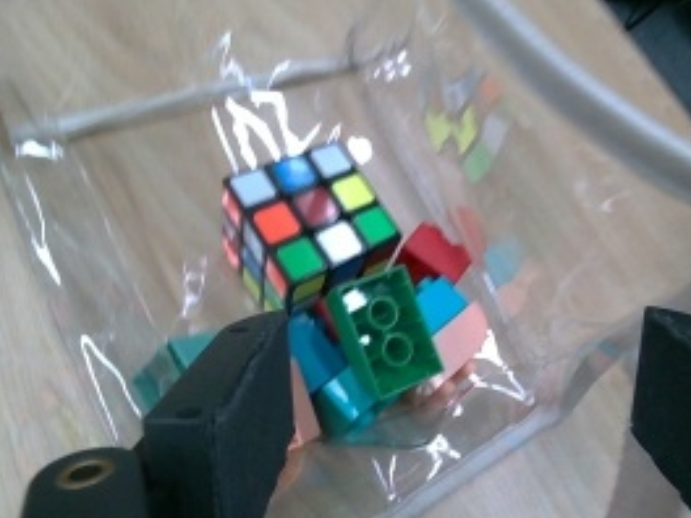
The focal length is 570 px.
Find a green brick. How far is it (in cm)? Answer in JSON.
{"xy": [386, 333], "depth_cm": 23.6}
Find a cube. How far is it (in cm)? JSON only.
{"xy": [307, 228], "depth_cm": 23.2}
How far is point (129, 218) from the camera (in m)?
0.27
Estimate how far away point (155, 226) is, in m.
0.28
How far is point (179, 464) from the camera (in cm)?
6.6
